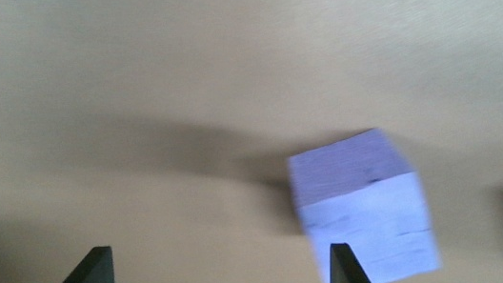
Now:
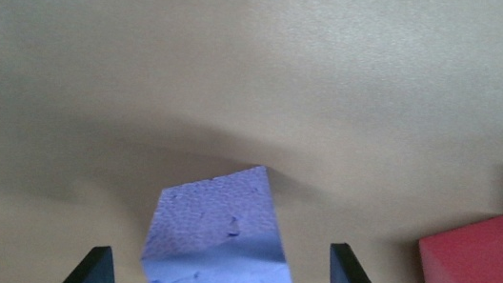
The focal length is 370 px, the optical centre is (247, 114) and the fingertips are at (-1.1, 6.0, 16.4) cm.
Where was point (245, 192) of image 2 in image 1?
[369, 150]
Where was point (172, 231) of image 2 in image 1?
[316, 184]
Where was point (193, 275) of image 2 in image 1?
[342, 218]
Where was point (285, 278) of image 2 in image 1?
[421, 216]
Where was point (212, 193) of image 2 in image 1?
[339, 154]
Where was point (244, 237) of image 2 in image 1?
[382, 182]
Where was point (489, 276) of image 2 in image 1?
out of view
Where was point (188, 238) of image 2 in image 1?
[332, 188]
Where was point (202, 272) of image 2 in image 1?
[349, 215]
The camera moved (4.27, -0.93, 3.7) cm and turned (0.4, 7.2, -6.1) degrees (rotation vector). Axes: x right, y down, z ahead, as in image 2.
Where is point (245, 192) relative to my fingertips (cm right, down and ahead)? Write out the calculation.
In image 1: (369, 150)
Lens distortion: small
Corrected for the turn = (369, 150) rotated by (-0.4, -7.2, 6.1) degrees = (315, 161)
Shift in x = 315 - 245 = 70 px
Pixels from centre = 315 - 247 = 68 px
Depth = (focal length · move right - pixels from centre · move ahead) / shift = (370 · 4.27 - 68 · 3.7) / 70 = (1579.9 - 251.6) / 70 = 1328.3 / 70 = 19.0 cm
Right of the camera = (x - centre x) · depth / focal length = (245 - 247) · 19.0 / 370 = -0.1 cm
Down from the camera = (y - centre y) · depth / focal length = (192 - 114) · 19.0 / 370 = 4.0 cm
From the fingertips = (right, down, depth) - fingertips = (-0.1, 4.0, 19.0) - (-1.1, 6.0, 16.4) = (1.0, -2.0, 2.6) cm
Would the fingertips close on that exact spot? no
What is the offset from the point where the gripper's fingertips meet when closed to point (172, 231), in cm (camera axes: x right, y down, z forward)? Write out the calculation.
In image 1: (316, 184)
Lens distortion: small
Corrected for the turn = (316, 184) rotated by (-0.4, -7.2, 6.1) degrees = (261, 190)
Shift in x = 261 - 172 = 89 px
Pixels from centre = 261 - 247 = 14 px
Depth = (focal length · move right - pixels from centre · move ahead) / shift = (370 · 4.27 - 14 · 3.7) / 89 = (1579.9 - 51.8) / 89 = 1528.1 / 89 = 17.2 cm
Right of the camera = (x - centre x) · depth / focal length = (172 - 247) · 17.2 / 370 = -3.5 cm
Down from the camera = (y - centre y) · depth / focal length = (231 - 114) · 17.2 / 370 = 5.4 cm
From the fingertips = (right, down, depth) - fingertips = (-3.5, 5.4, 17.2) - (-1.1, 6.0, 16.4) = (-2.4, -0.6, 0.8) cm
Would the fingertips close on that exact spot? maybe
